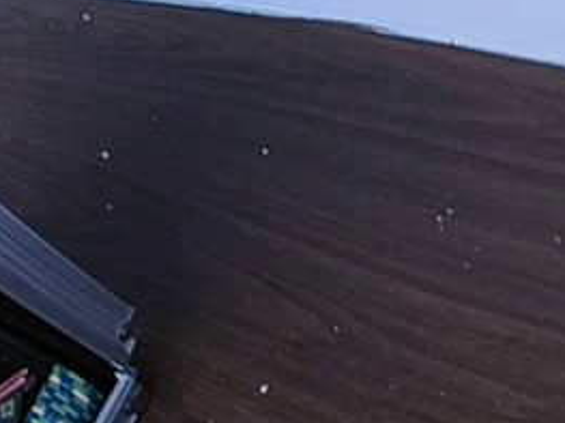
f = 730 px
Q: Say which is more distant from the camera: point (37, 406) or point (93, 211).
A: point (93, 211)
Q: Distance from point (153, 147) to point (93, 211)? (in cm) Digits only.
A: 6.7
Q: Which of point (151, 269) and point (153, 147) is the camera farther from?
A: point (153, 147)
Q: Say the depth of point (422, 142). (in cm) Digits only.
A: 47.2
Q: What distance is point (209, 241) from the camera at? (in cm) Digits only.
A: 47.7
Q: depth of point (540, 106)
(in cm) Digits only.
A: 46.1
